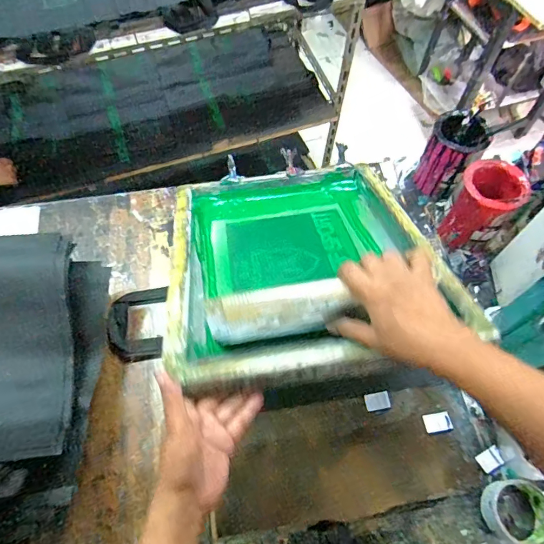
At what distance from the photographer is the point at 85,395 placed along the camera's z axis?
2.108ft

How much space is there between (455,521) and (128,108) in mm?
1493

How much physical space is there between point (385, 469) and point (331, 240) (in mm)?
383

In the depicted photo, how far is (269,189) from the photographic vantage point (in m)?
0.857

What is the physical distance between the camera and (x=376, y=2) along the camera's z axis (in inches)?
87.69

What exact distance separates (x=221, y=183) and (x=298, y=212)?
0.175 m

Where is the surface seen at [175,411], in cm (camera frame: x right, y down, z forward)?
(-9.2, 13.4, 39.2)

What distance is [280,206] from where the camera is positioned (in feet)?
2.746

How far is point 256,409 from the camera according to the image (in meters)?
0.484

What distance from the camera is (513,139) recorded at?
7.155ft

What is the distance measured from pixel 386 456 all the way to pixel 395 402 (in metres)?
0.086

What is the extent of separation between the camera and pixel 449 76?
75.56 inches

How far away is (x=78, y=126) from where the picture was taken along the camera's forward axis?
1391 millimetres

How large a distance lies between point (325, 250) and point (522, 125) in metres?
1.980

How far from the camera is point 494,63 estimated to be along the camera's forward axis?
167.1cm

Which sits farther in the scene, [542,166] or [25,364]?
[542,166]

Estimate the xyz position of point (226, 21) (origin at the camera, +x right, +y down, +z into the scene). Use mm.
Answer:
(-130, -719, 1175)

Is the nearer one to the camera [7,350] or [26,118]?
[7,350]

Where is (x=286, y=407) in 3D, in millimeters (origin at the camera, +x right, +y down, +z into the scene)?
(24, 229, 691)

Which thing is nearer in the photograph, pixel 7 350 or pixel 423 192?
pixel 7 350

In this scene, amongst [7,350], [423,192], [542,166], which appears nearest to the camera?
[7,350]

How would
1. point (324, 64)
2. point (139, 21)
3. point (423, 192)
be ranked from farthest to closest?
point (324, 64) → point (139, 21) → point (423, 192)

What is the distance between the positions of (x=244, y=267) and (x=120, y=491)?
0.406m
